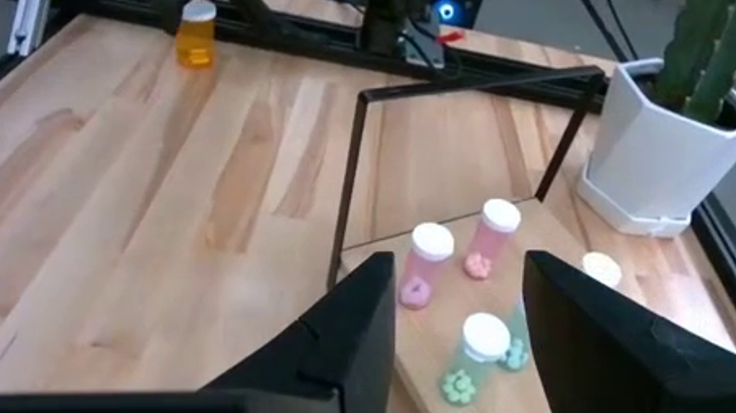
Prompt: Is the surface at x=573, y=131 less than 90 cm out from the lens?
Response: yes

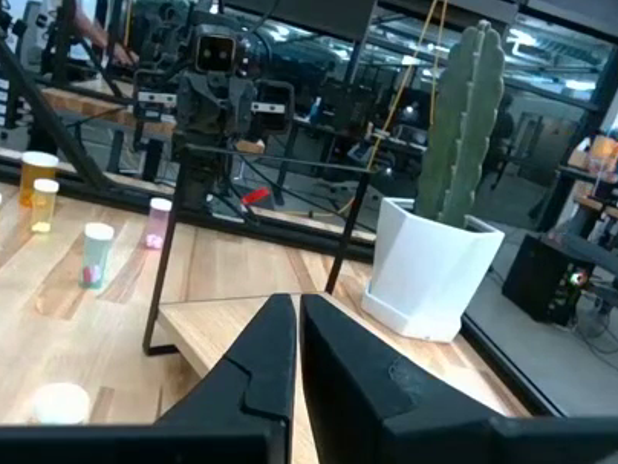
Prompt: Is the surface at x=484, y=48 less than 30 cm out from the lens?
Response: no

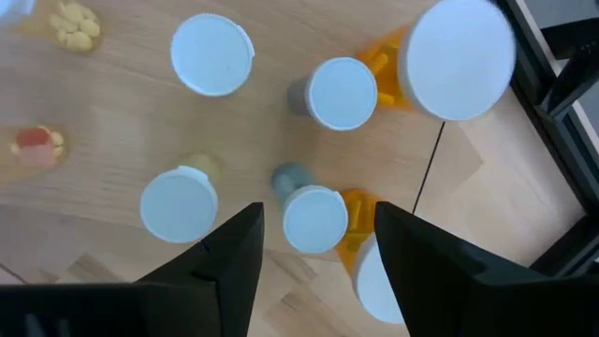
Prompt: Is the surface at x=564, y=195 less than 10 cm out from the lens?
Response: no

